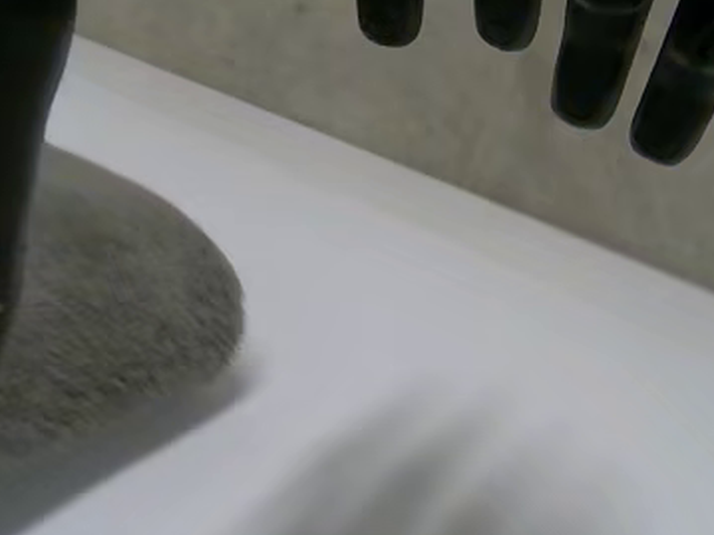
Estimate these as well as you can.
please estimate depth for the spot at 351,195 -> ~21.7 inches
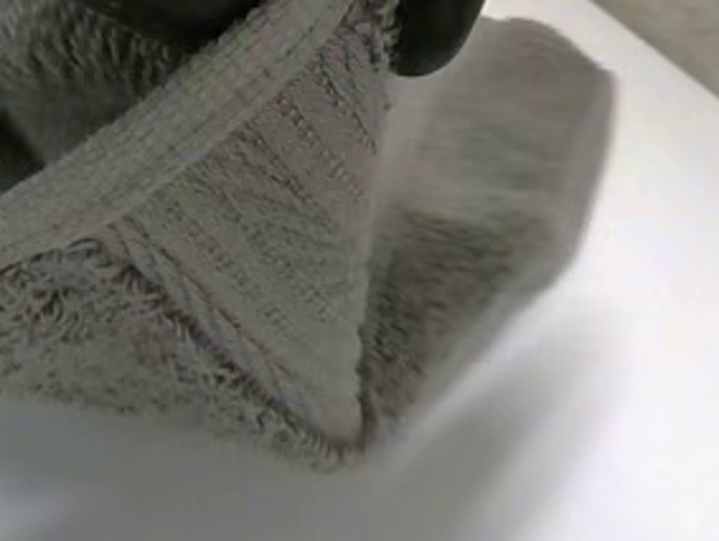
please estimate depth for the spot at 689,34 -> ~24.2 inches
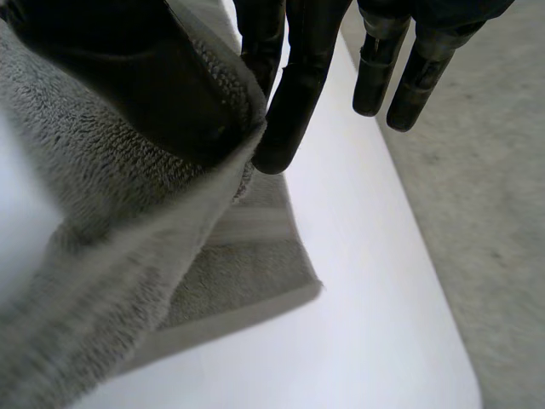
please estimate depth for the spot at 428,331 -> ~20.6 inches
